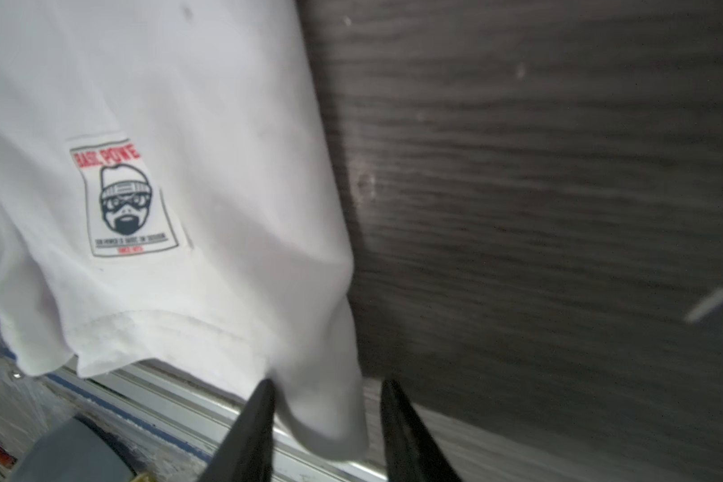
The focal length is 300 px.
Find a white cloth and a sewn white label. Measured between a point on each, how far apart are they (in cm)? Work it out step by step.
White cloth: at (131, 180), depth ≈ 8.1 cm
Sewn white label: at (129, 225), depth ≈ 8.7 cm
Gap across the image ≈ 1.2 cm
Depth gap = 8.7 - 8.1 = 0.6 cm
Total distance = √(gap across the image² + depth gap²) = √(1.2² + 0.6²) = 1.3 cm
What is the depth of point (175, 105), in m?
0.062
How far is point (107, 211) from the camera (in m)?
0.087
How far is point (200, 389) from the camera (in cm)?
14.9
